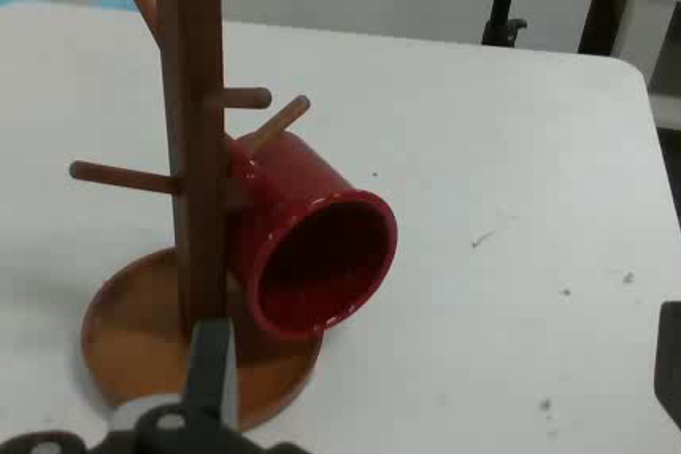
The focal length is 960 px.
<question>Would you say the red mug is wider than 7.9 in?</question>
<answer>No</answer>
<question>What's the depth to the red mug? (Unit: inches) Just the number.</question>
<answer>23.7</answer>
